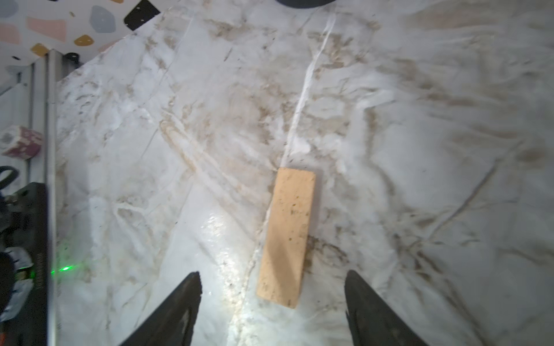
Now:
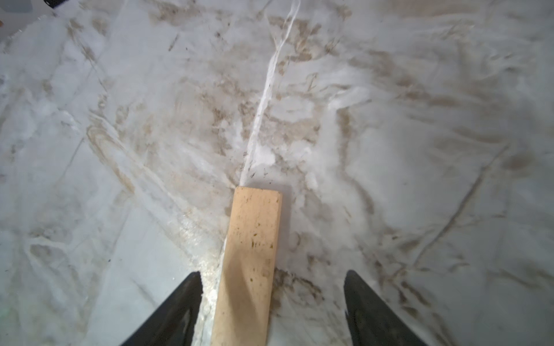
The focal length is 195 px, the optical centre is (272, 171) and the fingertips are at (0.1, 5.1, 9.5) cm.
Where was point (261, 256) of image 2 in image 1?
[298, 221]
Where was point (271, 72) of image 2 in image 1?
[308, 78]
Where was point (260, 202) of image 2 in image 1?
[298, 180]
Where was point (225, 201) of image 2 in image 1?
[268, 180]
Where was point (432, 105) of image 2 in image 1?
[451, 105]
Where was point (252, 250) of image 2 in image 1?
[291, 216]
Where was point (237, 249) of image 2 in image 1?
[279, 215]
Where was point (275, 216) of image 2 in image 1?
[311, 192]
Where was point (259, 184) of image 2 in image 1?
[297, 167]
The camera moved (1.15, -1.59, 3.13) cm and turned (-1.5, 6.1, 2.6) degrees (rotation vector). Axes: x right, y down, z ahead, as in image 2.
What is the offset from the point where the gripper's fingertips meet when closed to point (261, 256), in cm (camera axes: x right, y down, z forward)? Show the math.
Same point in image 1: (298, 221)
Lens distortion: small
With the camera's turn undone = (298, 221) rotated by (1.5, -6.1, -2.6) degrees = (279, 214)
Shift in y = 214 - 256 = -42 px
Pixels from centre = 214 - 171 = 43 px
Depth = (focal length * move down - pixels from centre * move ahead) / shift = (195 * (-1.59) - 43 * 3.13) / (-42) = (-310.05 - 134.59) / (-42) = -444.64 / (-42) = 10.6 cm
Right of the camera ≈ -0.6 cm
Down from the camera ≈ 4.3 cm
From the fingertips = (right, down, depth) - fingertips = (-0.6, 4.3, 10.6) - (0.1, 5.1, 9.5) = (-0.7, -0.8, 1.1) cm
If I closed now, would that point be between the fingertips? maybe
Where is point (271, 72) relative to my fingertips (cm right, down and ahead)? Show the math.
Same point in image 1: (308, 78)
Lens distortion: small
With the camera's turn undone = (308, 78) rotated by (1.5, -6.1, -2.6) degrees = (283, 72)
Shift in x = 283 - 271 = 12 px
Pixels from centre = 283 - 272 = 11 px
Depth = (focal length * move right - pixels from centre * move ahead) / shift = (195 * 1.15 - 11 * 3.13) / 12 = (224.25 - 34.43) / 12 = 189.82 / 12 = 15.8 cm
Right of the camera ≈ -0.2 cm
Down from the camera ≈ -7.5 cm
From the fingertips = (right, down, depth) - fingertips = (-0.2, -7.5, 15.8) - (0.1, 5.1, 9.5) = (-0.3, -12.6, 6.3) cm
If I closed now, would that point be between the fingertips? no
